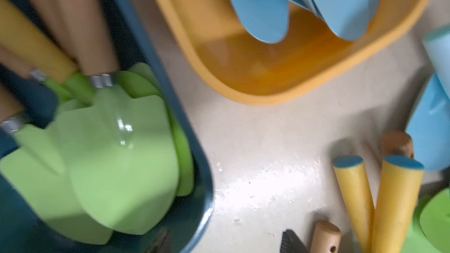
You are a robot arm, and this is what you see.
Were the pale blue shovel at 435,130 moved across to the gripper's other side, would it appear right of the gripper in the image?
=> no
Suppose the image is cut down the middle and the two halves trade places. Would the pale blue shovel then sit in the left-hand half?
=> yes
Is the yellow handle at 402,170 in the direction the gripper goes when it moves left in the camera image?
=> no
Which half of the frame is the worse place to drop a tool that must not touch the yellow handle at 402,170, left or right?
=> right
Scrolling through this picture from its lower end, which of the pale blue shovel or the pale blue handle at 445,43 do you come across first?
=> the pale blue shovel
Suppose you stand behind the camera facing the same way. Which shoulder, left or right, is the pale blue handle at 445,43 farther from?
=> left
